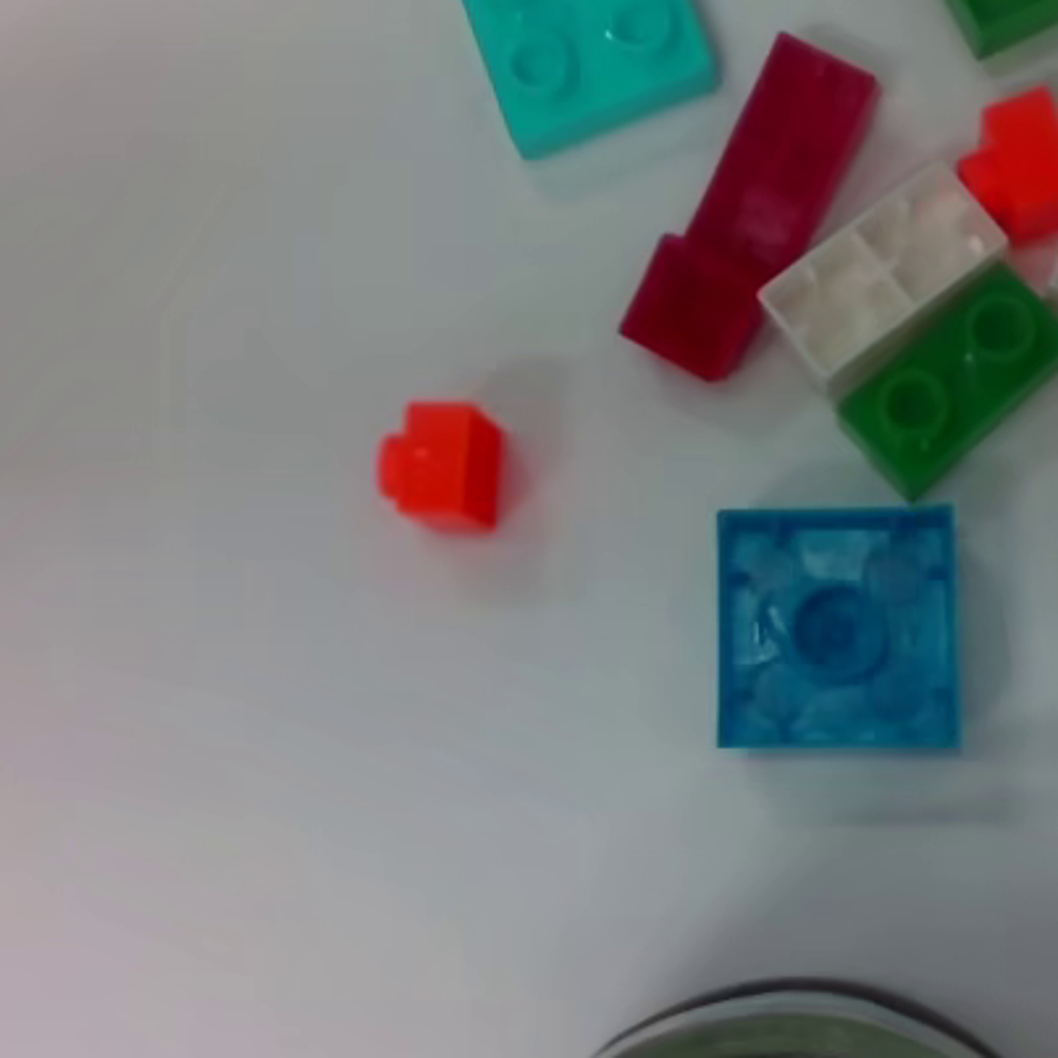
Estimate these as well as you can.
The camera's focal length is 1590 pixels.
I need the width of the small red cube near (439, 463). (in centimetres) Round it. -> 2cm
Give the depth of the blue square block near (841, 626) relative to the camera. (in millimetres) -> 209mm
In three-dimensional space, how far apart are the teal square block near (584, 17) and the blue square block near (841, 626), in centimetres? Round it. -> 10cm
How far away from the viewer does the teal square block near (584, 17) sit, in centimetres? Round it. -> 23cm
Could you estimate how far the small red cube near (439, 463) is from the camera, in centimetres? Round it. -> 21cm
